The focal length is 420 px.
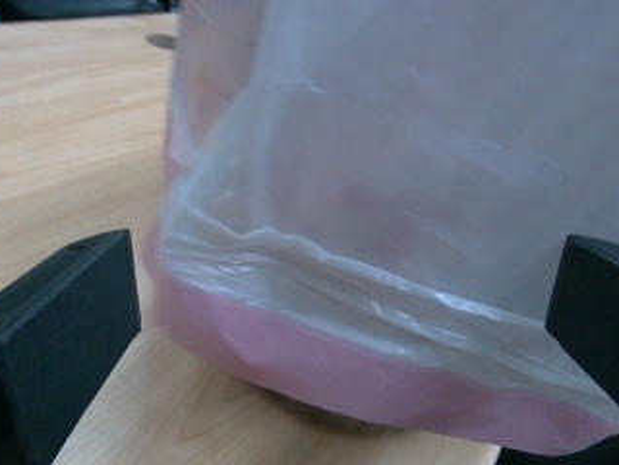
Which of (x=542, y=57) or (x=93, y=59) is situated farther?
(x=93, y=59)

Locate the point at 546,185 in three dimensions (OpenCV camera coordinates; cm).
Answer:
(5.5, -1.1, 9.8)

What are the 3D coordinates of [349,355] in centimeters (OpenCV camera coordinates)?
(1.3, 4.2, 14.2)

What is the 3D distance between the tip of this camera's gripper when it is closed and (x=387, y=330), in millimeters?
35

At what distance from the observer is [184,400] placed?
204 millimetres

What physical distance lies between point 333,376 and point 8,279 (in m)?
0.192

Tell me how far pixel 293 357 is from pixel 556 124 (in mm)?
107

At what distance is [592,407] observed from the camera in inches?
5.02

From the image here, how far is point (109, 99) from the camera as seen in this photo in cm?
38.6

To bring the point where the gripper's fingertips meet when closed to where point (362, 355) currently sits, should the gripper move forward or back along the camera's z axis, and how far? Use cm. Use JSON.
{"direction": "forward", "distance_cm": 2.4}

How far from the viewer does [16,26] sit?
450mm

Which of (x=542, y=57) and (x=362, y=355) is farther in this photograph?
(x=362, y=355)

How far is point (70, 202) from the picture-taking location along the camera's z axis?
0.915 ft

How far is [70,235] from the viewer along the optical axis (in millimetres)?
259

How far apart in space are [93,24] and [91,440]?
1.652 feet

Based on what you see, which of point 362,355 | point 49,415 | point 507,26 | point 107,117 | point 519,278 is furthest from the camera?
point 107,117

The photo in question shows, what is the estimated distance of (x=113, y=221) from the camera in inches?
10.89

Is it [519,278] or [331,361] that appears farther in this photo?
[331,361]

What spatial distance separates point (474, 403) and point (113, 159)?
0.299 m

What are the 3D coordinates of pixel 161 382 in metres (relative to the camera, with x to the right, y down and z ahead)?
(-0.074, 0.075, 0.207)

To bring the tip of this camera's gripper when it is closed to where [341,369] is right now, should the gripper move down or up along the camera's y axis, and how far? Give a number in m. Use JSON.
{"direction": "down", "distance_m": 0.042}

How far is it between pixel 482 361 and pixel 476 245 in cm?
4.0

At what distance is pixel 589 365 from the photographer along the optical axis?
82 mm

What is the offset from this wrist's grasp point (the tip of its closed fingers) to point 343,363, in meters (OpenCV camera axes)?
(0.003, 0.039, 0.034)

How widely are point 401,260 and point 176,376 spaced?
0.146 meters

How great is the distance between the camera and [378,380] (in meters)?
0.147

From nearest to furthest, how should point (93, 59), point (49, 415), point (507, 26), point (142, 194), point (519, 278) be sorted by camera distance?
point (49, 415)
point (507, 26)
point (519, 278)
point (142, 194)
point (93, 59)
